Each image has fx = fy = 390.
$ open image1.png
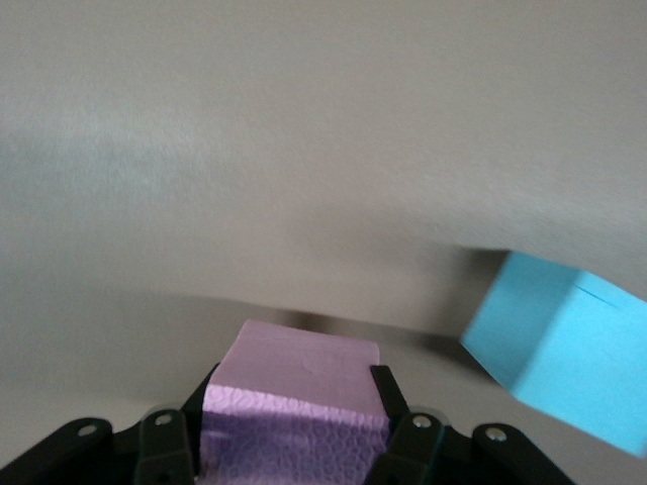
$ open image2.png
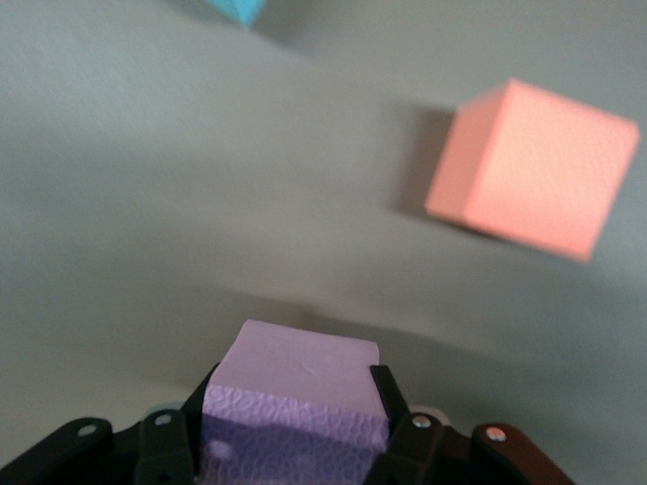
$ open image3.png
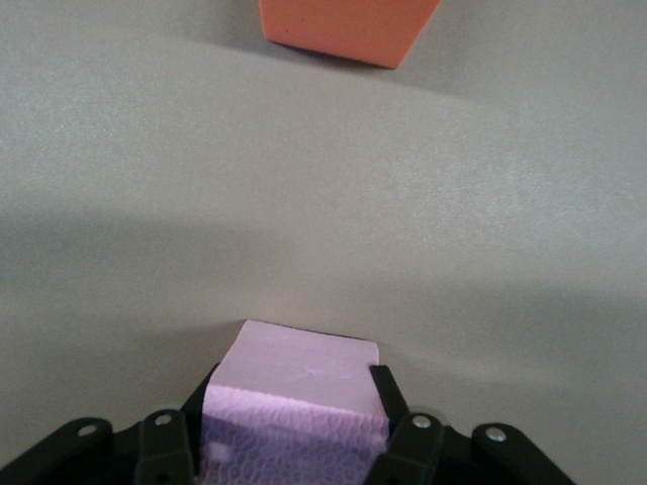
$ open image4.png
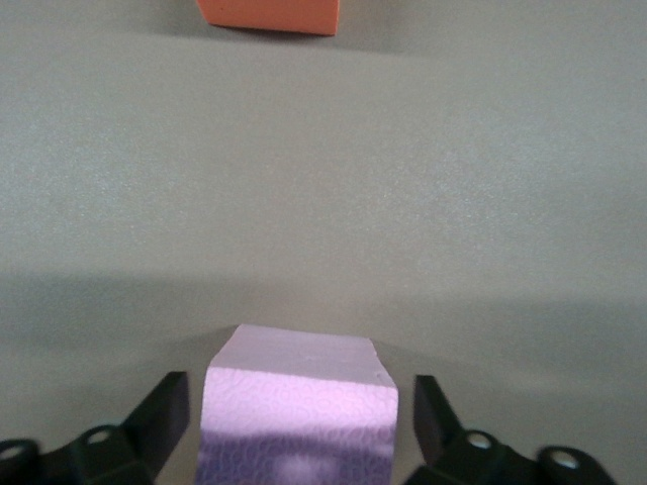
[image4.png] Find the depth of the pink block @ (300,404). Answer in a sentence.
In camera coordinates, the pink block @ (300,404) has a depth of 11.3 cm.

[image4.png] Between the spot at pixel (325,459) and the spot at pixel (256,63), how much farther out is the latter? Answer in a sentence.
From the viewpoint, the spot at pixel (256,63) is farther than the spot at pixel (325,459) by approximately 6.1 cm.

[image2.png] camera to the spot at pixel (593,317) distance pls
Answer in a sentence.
The camera is separated from the spot at pixel (593,317) by 23.9 cm.

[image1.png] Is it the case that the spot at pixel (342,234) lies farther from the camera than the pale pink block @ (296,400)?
yes

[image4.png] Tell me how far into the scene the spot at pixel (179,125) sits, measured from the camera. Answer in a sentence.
The z-distance from the camera to the spot at pixel (179,125) is 17.3 cm.

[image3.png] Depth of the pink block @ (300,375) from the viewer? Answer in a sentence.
The camera depth at the pink block @ (300,375) is 12.8 cm.

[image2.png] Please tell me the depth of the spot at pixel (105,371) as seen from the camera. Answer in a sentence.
As far as I can tell, the spot at pixel (105,371) is 23.6 cm from the camera.

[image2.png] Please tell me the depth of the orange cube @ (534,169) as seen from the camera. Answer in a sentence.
Looking through the camera, the orange cube @ (534,169) is about 16.0 cm away.

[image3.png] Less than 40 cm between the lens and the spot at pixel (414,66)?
yes

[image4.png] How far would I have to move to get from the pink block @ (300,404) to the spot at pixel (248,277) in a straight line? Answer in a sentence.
The distance from the pink block @ (300,404) to the spot at pixel (248,277) is 7.4 cm.

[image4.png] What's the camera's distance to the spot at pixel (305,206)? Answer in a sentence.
The spot at pixel (305,206) lies at roughly 17.5 cm from the camera.

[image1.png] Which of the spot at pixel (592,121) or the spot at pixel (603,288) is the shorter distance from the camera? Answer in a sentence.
Between the spot at pixel (592,121) and the spot at pixel (603,288), the one that comes first in depth is the spot at pixel (603,288).

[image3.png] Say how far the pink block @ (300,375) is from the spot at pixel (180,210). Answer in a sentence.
distance from the pink block @ (300,375) to the spot at pixel (180,210) is roughly 8.9 cm

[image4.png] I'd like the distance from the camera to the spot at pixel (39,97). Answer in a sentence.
From where the picture was taken, the spot at pixel (39,97) is about 17.1 cm away.

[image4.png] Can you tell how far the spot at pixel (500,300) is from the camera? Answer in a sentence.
The camera sees the spot at pixel (500,300) at a depth of 17.8 cm.

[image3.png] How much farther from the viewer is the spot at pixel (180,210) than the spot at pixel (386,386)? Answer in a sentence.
The depth of the spot at pixel (180,210) exceeds that of the spot at pixel (386,386) by 3.1 cm.

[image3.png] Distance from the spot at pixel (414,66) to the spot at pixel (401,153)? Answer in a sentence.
The distance of the spot at pixel (401,153) from the spot at pixel (414,66) is about 3.8 cm.

